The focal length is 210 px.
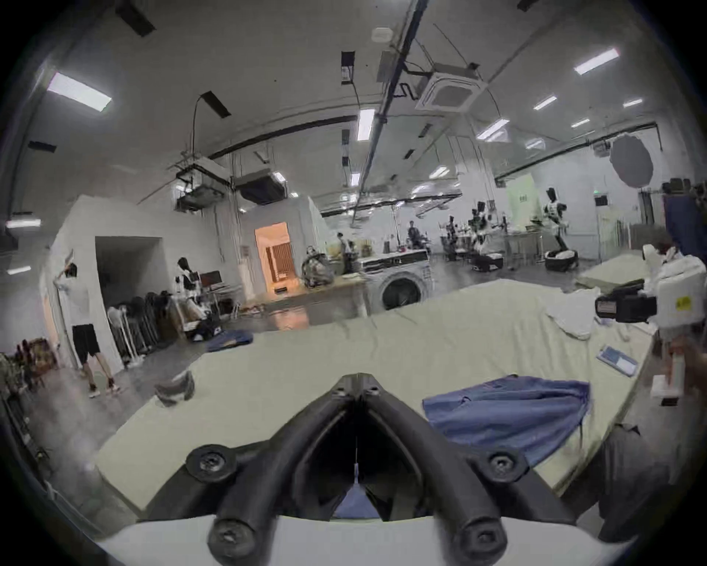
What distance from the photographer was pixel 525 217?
3.84m

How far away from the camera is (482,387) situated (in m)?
0.42

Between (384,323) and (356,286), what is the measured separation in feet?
2.08

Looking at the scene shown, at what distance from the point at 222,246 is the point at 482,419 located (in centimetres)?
683.3

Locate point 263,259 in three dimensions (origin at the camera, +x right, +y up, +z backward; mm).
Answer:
(-2963, 803, -6481)

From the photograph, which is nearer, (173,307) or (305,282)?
(305,282)

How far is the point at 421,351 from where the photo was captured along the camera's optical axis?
67.5cm

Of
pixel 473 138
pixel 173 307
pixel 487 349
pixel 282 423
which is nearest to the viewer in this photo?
pixel 282 423

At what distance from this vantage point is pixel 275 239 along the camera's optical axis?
6381 millimetres

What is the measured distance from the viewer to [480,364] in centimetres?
50.7

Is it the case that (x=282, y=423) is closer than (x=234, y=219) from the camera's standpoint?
Yes

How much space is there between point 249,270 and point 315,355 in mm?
6370

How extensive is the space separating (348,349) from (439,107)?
4124mm

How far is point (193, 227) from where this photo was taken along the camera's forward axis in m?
4.66

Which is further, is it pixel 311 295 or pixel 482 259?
pixel 482 259

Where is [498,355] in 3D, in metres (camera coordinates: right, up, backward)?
(0.442, -0.219, -0.520)

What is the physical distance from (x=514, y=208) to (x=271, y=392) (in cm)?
615.5

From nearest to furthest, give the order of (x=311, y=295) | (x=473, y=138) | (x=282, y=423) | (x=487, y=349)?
(x=282, y=423)
(x=487, y=349)
(x=311, y=295)
(x=473, y=138)

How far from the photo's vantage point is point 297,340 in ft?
3.29

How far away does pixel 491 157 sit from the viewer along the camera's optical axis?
5.33 m

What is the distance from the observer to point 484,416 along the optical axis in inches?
13.07

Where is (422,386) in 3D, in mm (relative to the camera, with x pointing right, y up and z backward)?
(182, -274, -499)

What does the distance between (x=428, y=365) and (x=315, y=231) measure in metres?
6.45
